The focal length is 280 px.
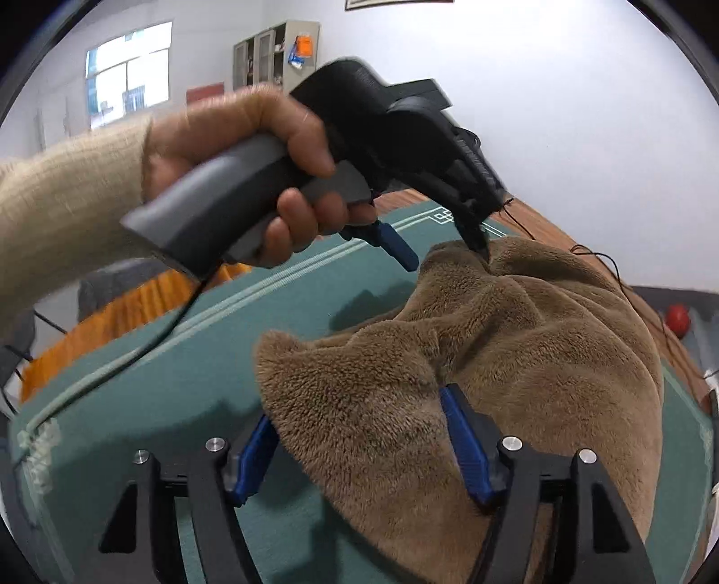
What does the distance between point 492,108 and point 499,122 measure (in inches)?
4.65

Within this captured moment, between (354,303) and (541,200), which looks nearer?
(354,303)

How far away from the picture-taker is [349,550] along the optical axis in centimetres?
12.4

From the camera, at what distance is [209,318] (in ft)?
0.82

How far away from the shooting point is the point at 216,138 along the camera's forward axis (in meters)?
0.09

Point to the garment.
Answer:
[517,342]

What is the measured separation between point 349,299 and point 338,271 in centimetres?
5.0

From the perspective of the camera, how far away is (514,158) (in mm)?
1451

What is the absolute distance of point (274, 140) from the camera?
0.10 metres

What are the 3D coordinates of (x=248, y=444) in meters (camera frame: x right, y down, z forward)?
(-0.036, 0.041, 0.074)

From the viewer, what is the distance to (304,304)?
27.8 cm

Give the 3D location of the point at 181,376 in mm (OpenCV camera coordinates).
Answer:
(-159, 54, 199)

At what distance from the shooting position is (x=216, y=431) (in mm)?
172

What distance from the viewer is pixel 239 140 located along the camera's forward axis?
9.6 cm

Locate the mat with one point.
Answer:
[135, 395]

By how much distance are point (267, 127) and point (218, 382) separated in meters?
0.19

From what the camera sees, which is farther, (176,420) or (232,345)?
(232,345)

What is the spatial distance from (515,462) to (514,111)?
207.0 centimetres

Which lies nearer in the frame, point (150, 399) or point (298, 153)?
point (298, 153)
